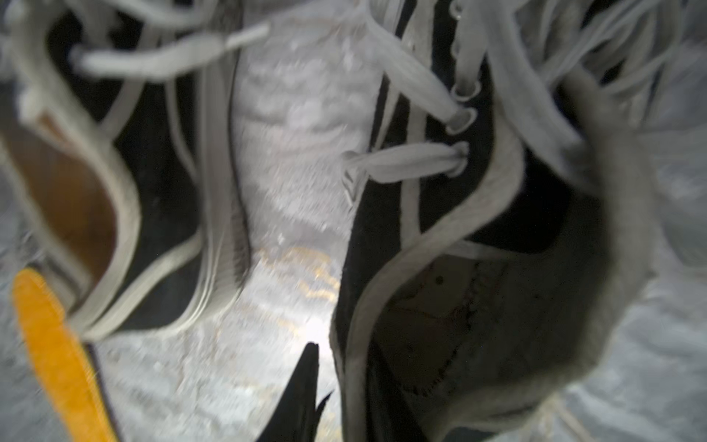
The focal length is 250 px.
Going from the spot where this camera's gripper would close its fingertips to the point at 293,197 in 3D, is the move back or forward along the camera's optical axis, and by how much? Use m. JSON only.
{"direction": "forward", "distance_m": 0.063}

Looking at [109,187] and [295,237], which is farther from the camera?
[295,237]

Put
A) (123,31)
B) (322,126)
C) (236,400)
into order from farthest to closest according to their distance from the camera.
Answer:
1. (236,400)
2. (322,126)
3. (123,31)

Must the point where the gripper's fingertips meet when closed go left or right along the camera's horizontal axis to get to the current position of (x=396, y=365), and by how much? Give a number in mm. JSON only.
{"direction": "right", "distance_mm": 22}

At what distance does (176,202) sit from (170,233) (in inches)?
0.55

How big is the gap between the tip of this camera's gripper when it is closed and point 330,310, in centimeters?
6.4

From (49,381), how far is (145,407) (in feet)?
0.367

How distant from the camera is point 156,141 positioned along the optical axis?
4.29 inches

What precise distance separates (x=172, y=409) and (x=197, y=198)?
0.609 feet

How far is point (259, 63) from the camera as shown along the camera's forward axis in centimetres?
15.6

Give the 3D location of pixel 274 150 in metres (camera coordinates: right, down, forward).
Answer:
(-0.044, -0.039, 0.158)

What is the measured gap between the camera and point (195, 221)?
127mm

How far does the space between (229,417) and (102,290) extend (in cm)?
14.4

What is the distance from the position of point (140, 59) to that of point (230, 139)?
83 millimetres

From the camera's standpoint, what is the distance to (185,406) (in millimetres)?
200

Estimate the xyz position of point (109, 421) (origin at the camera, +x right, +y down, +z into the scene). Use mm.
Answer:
(-214, 177, 227)

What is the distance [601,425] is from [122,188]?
24.3 cm

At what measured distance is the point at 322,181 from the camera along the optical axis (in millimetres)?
152

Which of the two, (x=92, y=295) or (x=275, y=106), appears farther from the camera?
(x=275, y=106)

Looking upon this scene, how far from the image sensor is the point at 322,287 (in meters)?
0.158

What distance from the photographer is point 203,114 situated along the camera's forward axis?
0.453 feet

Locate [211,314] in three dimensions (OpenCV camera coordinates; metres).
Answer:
(-0.083, 0.058, 0.157)

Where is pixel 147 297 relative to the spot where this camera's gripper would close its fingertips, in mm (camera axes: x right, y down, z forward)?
(-90, -16, 18)

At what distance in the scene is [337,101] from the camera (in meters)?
0.145

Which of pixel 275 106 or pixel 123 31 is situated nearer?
pixel 123 31

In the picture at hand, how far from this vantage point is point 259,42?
15.4 centimetres

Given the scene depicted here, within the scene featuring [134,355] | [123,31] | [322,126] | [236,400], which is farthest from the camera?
[134,355]
